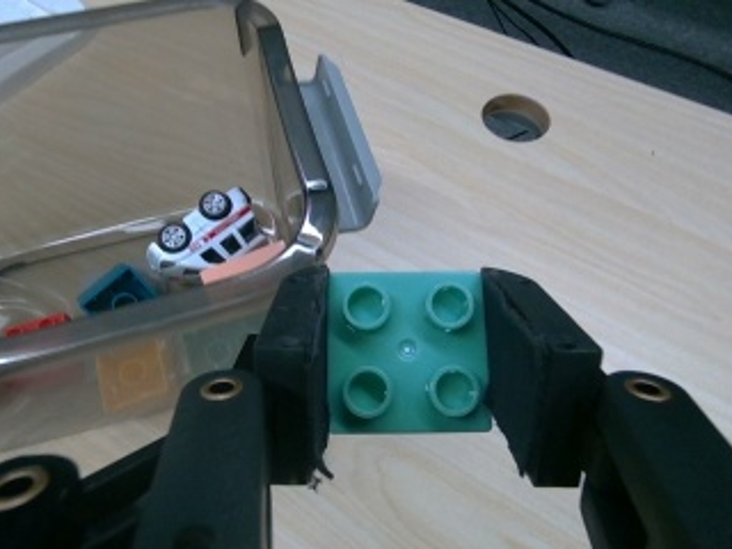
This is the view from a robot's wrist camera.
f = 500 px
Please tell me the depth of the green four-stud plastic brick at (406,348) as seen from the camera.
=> 3.7 in.
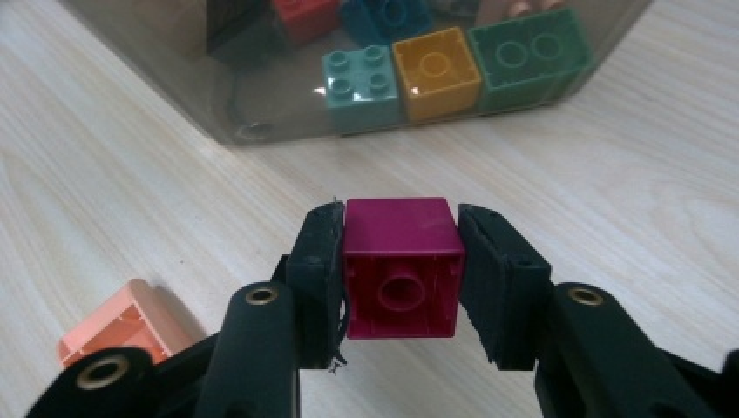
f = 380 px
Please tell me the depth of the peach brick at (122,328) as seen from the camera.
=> 5.4 in.
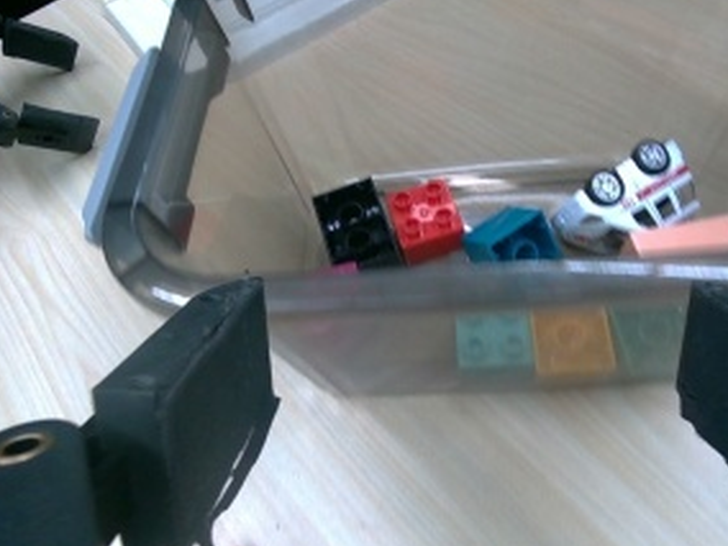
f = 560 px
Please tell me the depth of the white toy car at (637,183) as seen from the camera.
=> 9.2 in.
